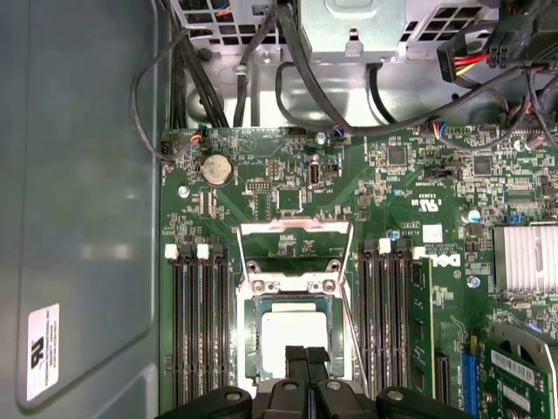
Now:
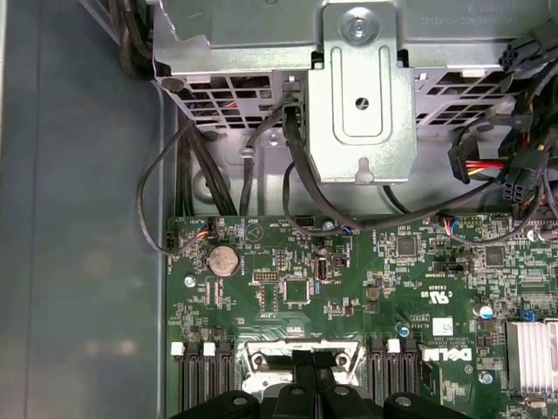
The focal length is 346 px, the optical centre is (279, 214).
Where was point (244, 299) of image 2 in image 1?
[238, 209]
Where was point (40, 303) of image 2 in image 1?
[36, 135]
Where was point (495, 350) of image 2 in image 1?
[483, 255]
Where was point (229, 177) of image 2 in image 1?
[223, 96]
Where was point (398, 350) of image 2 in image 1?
[388, 250]
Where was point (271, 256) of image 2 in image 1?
[264, 166]
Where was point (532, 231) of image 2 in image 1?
[518, 141]
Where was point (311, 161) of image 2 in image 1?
[303, 34]
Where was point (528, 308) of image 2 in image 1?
[515, 215]
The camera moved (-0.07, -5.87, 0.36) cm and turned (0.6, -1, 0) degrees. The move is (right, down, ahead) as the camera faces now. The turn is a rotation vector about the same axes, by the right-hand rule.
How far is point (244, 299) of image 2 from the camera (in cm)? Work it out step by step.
Match in image 1: (238, 209)
Lens distortion: small
Without the rotation = (238, 209) rotated by (-0.6, 1, 0) degrees = (244, 213)
Disparity in y = 213 - 299 = -86 px
Pixels from centre = 213 - 214 = -1 px
Depth = (focal length * move down - pixels from centre * move ahead) / disparity = (346 * (-5.87) - (-1) * 0.36) / (-86) = (-2031.02 - (-0.36)) / (-86) = -2030.66 / (-86) = 23.6 cm
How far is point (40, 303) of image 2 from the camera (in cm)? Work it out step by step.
Match in image 1: (36, 135)
Lens distortion: small
Without the rotation = (36, 135) rotated by (-0.6, 1, 0) degrees = (45, 140)
Disparity in y = 140 - 303 = -163 px
Pixels from centre = 140 - 214 = -74 px
Depth = (focal length * move down - pixels from centre * move ahead) / disparity = (346 * (-5.87) - (-74) * 0.36) / (-163) = (-2031.02 - (-26.64)) / (-163) = -2004.38 / (-163) = 12.3 cm
